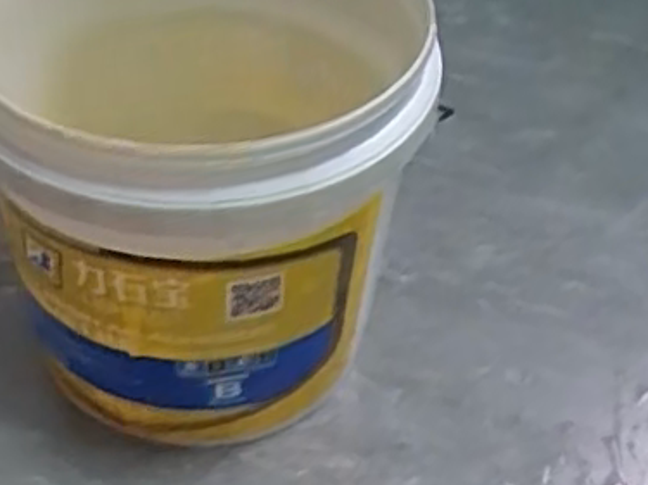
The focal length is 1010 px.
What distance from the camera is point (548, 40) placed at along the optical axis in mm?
956

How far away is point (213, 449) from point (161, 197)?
0.218 metres

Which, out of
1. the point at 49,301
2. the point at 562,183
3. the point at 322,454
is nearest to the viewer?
the point at 49,301

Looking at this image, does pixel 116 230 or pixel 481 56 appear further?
pixel 481 56

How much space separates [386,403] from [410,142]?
0.686 feet

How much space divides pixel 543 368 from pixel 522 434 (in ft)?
0.176

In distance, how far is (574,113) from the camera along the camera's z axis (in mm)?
868

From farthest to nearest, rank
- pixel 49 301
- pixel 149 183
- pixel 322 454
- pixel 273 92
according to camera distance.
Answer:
pixel 273 92, pixel 322 454, pixel 49 301, pixel 149 183

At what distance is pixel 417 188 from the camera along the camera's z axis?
2.665 feet

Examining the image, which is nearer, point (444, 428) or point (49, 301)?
point (49, 301)

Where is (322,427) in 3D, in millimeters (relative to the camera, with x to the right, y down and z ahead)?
(-2, 114, 644)

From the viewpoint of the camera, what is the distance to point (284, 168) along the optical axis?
1.529 feet

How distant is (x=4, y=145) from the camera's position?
1.543 ft

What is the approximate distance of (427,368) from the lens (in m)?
0.683

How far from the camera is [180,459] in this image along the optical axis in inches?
24.39

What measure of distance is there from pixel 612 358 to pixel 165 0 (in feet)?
1.223

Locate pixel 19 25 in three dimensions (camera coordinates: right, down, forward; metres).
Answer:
(-0.189, -0.135, 0.608)

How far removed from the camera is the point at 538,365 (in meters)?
0.686

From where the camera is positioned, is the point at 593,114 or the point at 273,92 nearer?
the point at 273,92

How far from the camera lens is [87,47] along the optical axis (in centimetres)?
64.7

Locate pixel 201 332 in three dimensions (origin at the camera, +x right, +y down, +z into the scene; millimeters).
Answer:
(-65, 47, 537)

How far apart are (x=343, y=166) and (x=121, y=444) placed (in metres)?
0.246

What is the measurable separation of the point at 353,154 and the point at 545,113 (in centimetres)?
41.9
